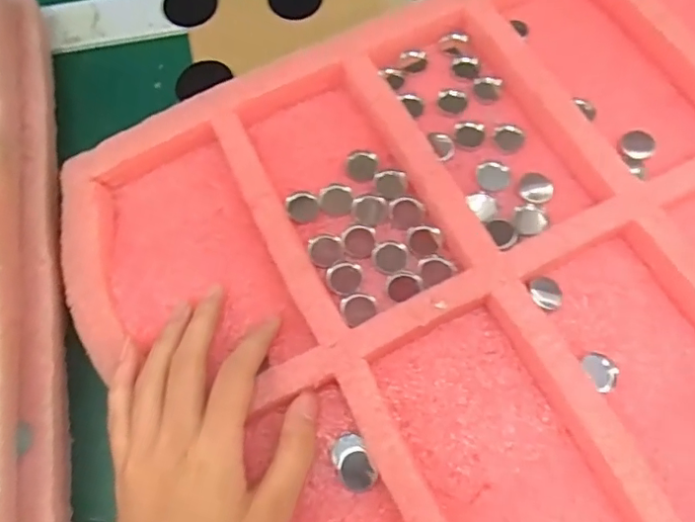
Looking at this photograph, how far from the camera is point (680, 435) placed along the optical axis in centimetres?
26.3

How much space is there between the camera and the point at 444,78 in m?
0.338

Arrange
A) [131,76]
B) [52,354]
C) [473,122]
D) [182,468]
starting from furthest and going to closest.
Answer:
[131,76], [473,122], [52,354], [182,468]

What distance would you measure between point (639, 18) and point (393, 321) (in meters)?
0.237

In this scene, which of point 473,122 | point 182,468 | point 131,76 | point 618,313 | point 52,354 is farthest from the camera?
point 131,76

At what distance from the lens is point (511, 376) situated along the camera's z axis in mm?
272

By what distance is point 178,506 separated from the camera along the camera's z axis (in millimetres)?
212

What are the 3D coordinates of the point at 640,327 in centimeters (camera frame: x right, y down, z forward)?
(14.2, 3.2, 28.1)

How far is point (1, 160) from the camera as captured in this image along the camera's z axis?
0.267 meters

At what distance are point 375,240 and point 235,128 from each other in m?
0.100

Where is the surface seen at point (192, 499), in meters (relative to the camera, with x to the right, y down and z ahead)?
(-0.059, 0.091, 0.211)

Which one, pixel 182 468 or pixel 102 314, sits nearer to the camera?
pixel 182 468

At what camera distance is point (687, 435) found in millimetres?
263

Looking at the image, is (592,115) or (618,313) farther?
(592,115)

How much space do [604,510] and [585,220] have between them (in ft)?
0.434

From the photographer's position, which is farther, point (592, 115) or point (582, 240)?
point (592, 115)

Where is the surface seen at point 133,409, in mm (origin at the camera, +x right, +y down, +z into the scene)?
(-94, 65, 241)

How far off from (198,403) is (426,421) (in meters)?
0.105

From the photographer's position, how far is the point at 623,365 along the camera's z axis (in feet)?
0.900

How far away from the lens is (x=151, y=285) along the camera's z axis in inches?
11.06

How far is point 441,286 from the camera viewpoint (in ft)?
0.889

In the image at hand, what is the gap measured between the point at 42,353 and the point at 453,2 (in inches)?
11.79

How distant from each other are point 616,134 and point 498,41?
0.085m
